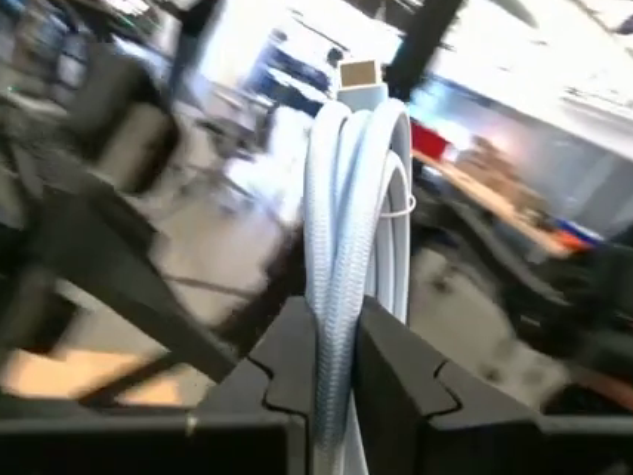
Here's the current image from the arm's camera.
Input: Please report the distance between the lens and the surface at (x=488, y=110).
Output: 4683 mm
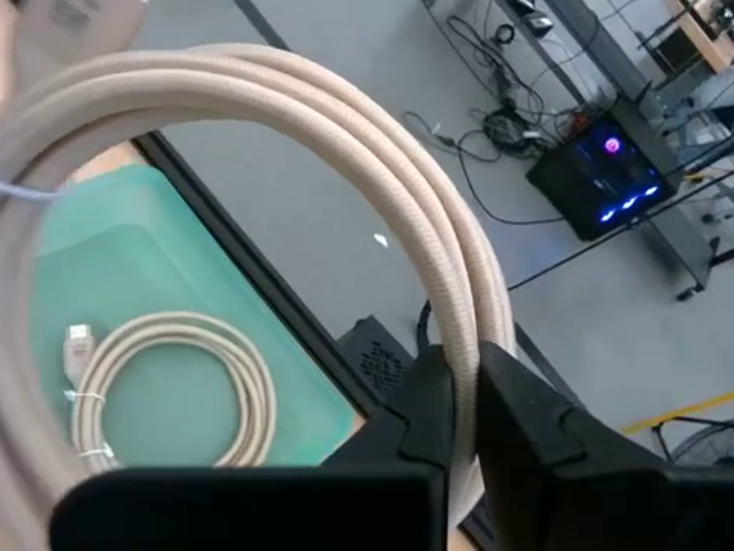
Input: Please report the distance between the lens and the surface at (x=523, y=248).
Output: 2109 mm
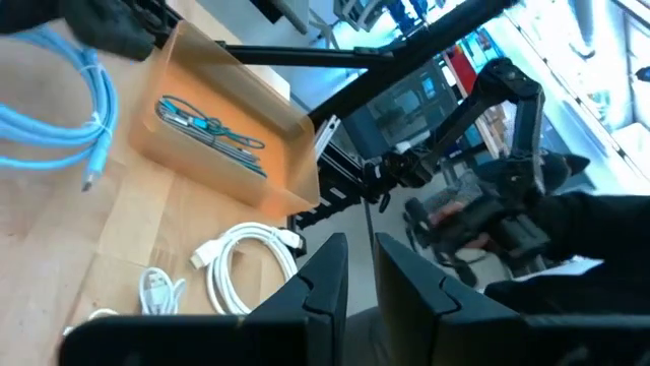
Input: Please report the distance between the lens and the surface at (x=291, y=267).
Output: 460 mm
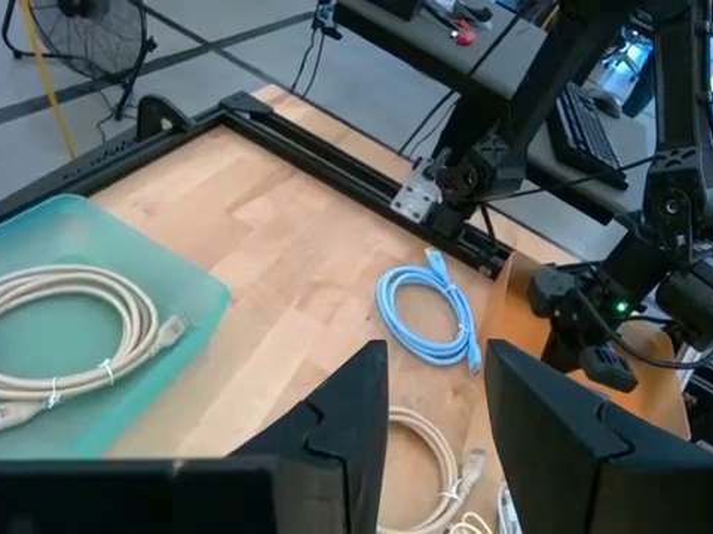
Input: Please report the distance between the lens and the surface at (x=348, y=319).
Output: 555 mm
